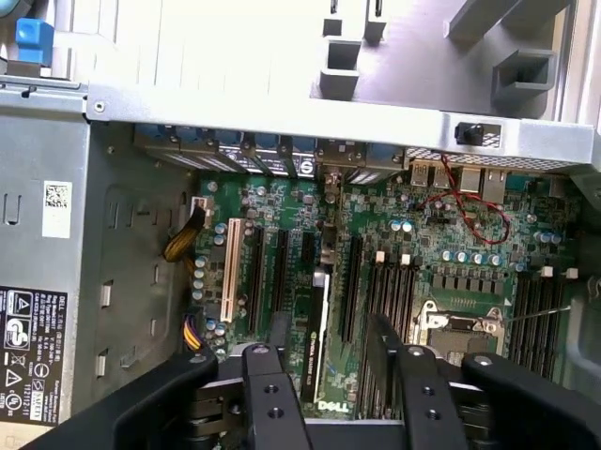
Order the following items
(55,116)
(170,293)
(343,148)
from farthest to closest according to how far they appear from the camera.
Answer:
(170,293) → (343,148) → (55,116)

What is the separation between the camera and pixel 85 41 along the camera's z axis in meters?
0.33

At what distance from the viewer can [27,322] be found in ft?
0.56

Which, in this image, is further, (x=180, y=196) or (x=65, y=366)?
(x=180, y=196)

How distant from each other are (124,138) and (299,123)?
10.0cm

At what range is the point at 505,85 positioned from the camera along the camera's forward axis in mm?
309

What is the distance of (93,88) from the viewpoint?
161 mm

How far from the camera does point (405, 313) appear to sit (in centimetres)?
30.9

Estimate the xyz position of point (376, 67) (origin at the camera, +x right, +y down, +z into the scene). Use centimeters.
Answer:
(6.7, -14.2, 32.2)

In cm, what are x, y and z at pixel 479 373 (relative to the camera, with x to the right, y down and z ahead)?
(4.7, 3.8, 9.6)

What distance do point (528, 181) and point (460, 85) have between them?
101mm

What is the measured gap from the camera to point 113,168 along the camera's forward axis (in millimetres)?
189

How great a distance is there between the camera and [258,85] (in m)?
0.33

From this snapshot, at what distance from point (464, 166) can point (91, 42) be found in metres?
0.34

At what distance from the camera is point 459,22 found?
11.75 inches

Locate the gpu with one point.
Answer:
(315, 310)

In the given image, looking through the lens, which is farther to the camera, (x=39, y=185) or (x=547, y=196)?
(x=547, y=196)

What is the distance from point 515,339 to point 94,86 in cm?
34.7
